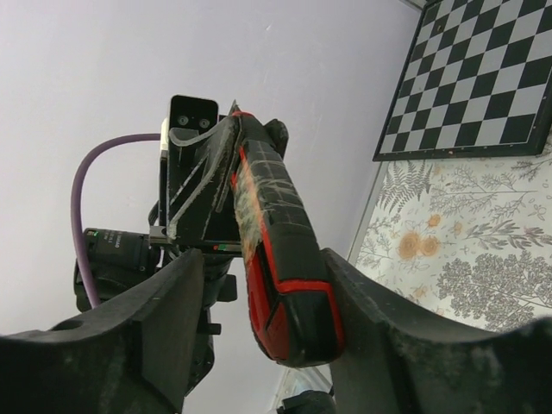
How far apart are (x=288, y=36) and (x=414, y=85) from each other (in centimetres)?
24.9

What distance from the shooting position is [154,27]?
0.628 m

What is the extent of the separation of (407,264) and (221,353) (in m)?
0.410

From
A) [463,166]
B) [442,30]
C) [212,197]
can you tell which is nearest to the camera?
[212,197]

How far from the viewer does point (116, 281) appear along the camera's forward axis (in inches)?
11.10

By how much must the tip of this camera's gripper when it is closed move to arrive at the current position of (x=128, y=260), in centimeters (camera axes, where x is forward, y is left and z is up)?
(13.7, 10.8, -2.1)

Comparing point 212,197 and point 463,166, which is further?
point 463,166

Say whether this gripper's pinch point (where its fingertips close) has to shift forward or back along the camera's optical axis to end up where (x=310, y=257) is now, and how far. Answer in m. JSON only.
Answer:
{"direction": "back", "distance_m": 0.035}

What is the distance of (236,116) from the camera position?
177mm

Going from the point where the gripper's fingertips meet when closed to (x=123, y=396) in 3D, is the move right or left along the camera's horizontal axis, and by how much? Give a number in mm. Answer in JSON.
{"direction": "left", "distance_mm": 21}

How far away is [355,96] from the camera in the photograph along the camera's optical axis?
767mm

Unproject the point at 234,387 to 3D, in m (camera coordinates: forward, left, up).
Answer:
(0.761, 0.087, -0.374)

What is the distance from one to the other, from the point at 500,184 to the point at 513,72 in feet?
0.472

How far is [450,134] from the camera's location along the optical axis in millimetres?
548

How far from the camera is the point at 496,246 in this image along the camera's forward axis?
17.76 inches

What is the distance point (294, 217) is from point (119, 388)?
75 millimetres

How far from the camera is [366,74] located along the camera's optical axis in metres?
0.767

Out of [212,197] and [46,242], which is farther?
[46,242]

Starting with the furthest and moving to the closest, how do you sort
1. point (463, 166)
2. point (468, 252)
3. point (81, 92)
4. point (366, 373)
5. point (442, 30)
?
point (442, 30), point (81, 92), point (463, 166), point (468, 252), point (366, 373)

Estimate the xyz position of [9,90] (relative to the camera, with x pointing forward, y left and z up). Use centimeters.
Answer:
(57.0, 42.1, 18.4)

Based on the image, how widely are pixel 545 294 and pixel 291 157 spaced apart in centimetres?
46.7

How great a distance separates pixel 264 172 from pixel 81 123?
57.5 cm

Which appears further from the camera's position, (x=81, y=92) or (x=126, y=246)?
(x=81, y=92)

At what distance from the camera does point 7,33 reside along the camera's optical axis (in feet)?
1.837

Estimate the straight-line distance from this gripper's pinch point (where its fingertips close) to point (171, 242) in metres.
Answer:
0.089

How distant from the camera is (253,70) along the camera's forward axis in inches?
27.24

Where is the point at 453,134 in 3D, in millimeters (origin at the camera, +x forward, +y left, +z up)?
(544, -254, 103)
